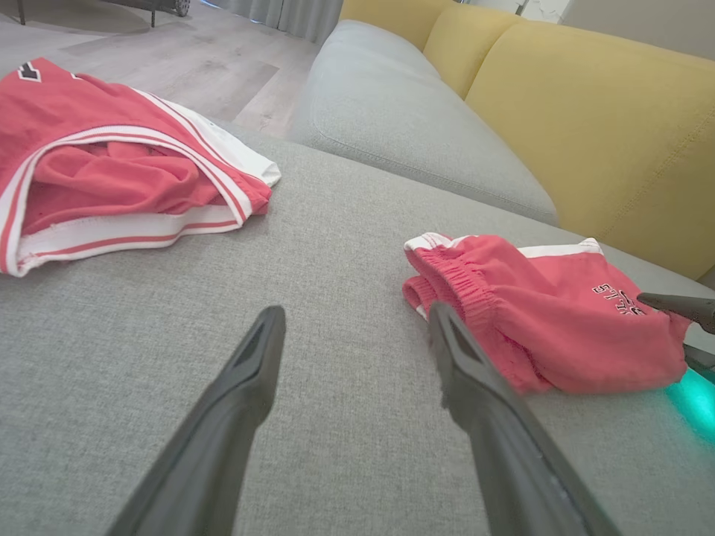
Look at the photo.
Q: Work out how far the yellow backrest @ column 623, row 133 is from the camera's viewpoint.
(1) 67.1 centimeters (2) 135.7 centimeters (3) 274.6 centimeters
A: (1)
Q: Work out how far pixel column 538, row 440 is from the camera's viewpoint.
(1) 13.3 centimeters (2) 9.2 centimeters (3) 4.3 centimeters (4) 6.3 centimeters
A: (4)
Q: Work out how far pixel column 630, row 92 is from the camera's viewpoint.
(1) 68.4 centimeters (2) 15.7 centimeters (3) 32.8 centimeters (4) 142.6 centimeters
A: (1)
